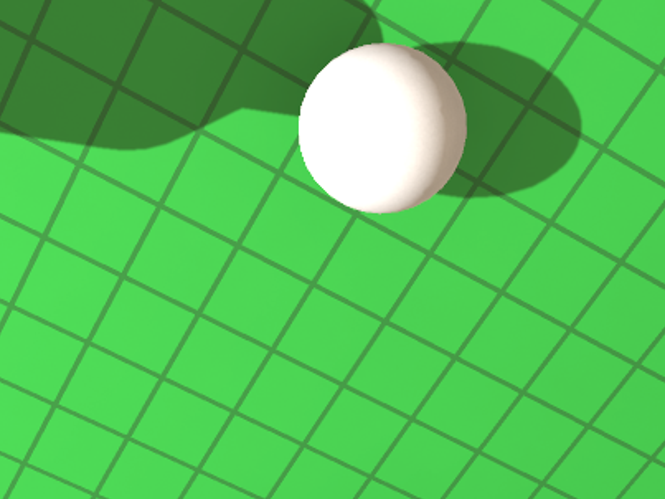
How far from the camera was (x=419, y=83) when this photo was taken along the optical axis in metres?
0.214

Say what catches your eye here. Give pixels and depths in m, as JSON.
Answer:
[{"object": "ball", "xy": [382, 128], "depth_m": 0.210}]

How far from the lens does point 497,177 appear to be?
25.7 centimetres

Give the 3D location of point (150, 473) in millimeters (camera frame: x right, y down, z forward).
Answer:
(-55, 68, 288)

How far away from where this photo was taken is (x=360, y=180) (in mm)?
216

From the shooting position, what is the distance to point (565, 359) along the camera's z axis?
0.278 meters

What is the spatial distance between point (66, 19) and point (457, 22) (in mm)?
97

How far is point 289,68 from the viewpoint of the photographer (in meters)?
0.244

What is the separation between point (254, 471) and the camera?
28.9 centimetres

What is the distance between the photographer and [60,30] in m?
0.239

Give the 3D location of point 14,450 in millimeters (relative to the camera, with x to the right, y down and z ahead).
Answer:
(-96, 60, 283)

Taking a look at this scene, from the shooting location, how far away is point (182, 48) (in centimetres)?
24.1
